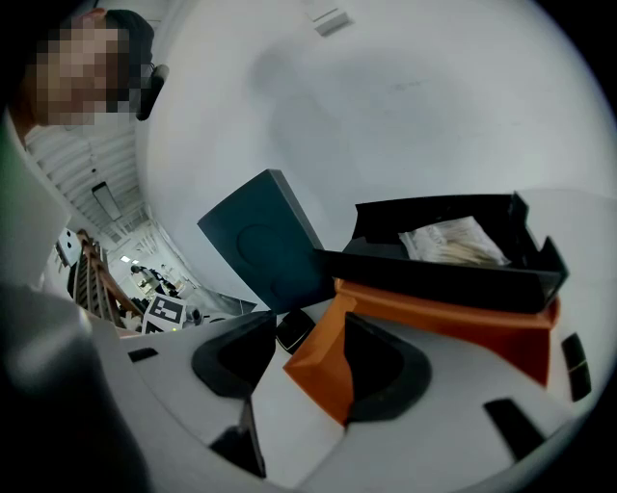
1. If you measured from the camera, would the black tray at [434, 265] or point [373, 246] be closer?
the black tray at [434, 265]
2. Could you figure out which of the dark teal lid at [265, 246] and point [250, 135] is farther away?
point [250, 135]
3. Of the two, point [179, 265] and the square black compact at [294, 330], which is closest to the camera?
the square black compact at [294, 330]
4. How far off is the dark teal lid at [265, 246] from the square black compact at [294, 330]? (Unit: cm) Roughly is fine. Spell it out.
fifteen centimetres
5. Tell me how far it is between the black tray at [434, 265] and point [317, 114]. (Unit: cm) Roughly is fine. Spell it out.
forty-one centimetres
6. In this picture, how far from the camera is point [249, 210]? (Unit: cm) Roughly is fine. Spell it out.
nineteen centimetres
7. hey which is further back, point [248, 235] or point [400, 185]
point [400, 185]
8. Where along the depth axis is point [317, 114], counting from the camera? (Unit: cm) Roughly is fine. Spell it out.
thirty centimetres
